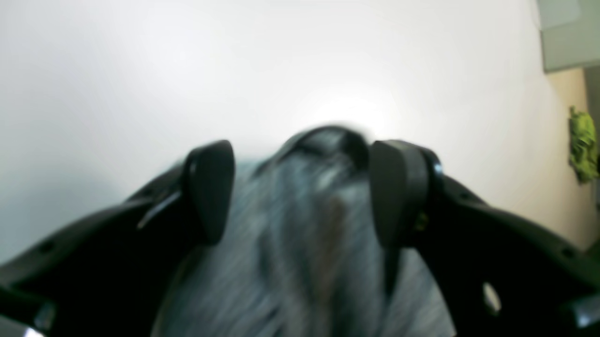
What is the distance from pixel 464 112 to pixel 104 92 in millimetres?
355

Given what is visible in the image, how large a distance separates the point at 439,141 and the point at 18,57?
0.320 meters

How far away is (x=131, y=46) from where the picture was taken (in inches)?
4.75

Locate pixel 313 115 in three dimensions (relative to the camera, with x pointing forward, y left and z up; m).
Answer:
(0.181, -0.006, 0.039)

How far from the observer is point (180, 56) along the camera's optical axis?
0.434 feet

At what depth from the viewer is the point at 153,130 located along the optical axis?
12.5 cm

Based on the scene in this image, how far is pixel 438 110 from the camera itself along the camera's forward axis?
0.278 m

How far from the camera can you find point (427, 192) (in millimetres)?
75

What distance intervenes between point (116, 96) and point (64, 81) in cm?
1.9

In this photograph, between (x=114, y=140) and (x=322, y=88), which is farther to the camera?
(x=322, y=88)

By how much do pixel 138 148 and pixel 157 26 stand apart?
0.205 ft

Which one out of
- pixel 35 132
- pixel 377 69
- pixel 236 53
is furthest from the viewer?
pixel 377 69

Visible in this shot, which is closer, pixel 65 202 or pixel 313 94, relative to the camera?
pixel 65 202

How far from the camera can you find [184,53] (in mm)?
133

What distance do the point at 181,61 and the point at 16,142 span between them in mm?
76

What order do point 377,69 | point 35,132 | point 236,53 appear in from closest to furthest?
1. point 35,132
2. point 236,53
3. point 377,69

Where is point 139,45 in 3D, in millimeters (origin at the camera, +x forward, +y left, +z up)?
(122, 80, 61)

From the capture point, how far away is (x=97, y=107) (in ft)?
0.371

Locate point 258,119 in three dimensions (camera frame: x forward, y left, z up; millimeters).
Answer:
(156, 28, 32)

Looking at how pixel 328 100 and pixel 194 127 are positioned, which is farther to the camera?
pixel 328 100

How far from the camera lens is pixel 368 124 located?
215 millimetres

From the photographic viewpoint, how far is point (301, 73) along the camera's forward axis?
6.86 inches

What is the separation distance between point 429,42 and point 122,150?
29.5 cm
